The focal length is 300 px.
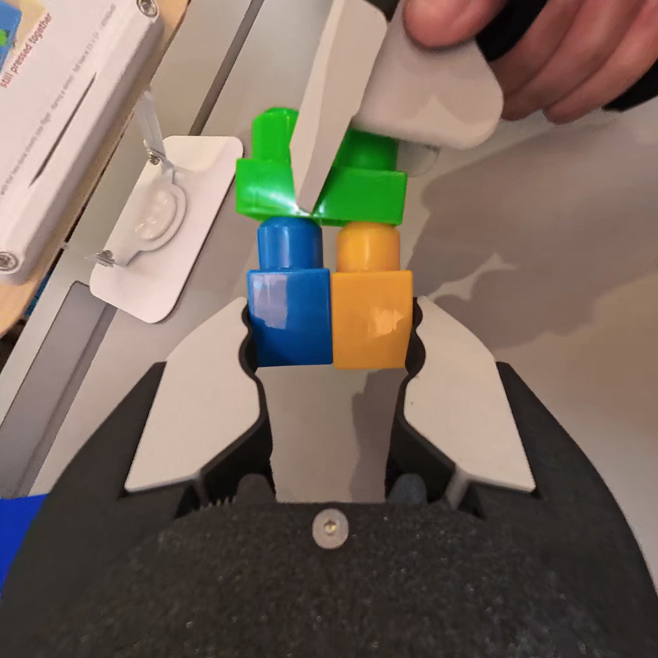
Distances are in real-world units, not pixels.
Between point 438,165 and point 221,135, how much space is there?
0.266 meters

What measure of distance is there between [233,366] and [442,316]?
7.4 cm

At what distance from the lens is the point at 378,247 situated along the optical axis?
112 mm

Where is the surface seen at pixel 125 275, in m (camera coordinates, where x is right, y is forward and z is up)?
(-0.239, 0.356, 0.064)

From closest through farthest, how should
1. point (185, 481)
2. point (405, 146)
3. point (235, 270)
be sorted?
point (185, 481) → point (405, 146) → point (235, 270)

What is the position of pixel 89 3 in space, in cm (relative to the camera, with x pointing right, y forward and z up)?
(-15.6, 19.2, 21.2)

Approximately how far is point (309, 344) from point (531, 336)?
0.144 m

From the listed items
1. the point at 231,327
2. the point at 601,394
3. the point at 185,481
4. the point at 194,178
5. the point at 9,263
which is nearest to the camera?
the point at 185,481

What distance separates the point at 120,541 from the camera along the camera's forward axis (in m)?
0.053

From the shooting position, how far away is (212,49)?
404 mm

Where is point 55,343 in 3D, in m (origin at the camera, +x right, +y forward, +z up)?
(-0.346, 0.388, -0.018)

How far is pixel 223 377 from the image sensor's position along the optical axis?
0.085 meters

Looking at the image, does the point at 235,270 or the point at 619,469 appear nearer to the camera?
the point at 619,469

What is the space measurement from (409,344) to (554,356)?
0.125 m

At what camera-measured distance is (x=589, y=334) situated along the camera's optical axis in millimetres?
167

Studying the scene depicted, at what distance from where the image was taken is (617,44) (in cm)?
9.6

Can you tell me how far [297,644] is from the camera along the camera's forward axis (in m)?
0.040

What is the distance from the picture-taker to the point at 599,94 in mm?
107

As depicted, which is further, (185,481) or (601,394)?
(601,394)

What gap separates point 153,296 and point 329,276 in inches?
11.29

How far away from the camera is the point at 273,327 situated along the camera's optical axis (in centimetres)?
11.4

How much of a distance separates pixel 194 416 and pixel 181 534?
28 millimetres

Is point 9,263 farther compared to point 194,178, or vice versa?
point 194,178
